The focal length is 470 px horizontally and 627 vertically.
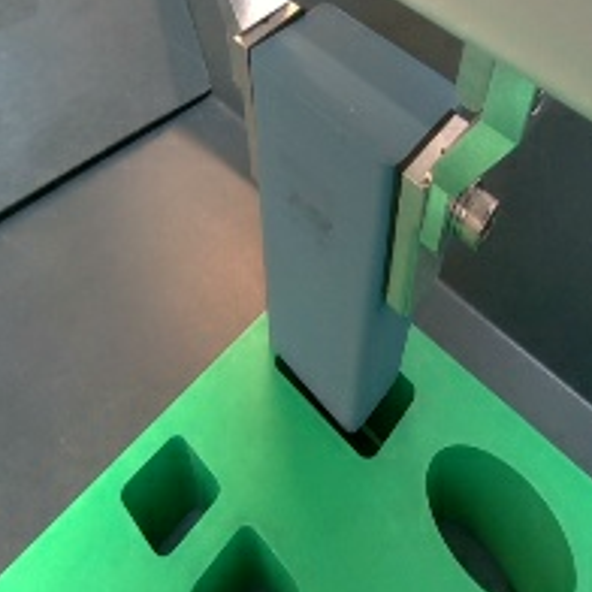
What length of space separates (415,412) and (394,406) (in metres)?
0.02

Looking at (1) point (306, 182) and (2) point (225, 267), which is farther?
(2) point (225, 267)

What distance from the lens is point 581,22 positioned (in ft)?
0.21

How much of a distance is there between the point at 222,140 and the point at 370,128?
0.880 feet

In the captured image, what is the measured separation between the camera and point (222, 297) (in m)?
0.28

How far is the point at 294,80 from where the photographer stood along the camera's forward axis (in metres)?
0.12

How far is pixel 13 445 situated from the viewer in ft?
0.75

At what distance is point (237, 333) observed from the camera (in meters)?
0.27

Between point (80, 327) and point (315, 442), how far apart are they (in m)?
0.16

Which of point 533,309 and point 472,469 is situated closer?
point 472,469

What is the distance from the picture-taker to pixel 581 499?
0.17 metres

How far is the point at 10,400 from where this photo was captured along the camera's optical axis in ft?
0.80

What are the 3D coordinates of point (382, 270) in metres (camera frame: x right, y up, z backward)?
(0.024, 0.005, -0.128)

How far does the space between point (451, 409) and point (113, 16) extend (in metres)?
0.32

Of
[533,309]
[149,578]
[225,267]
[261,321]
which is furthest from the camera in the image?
[225,267]

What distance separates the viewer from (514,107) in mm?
91

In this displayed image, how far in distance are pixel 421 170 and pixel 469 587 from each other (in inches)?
4.23

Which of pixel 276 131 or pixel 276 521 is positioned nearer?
pixel 276 131

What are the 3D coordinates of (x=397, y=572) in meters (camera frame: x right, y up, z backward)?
(0.034, -0.069, -0.153)

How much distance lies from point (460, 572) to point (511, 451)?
44 millimetres

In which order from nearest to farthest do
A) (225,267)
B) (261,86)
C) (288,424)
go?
(261,86) → (288,424) → (225,267)

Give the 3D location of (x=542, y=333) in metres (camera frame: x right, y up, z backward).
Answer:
(0.136, -0.016, -0.254)

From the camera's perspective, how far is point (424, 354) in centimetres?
20.0
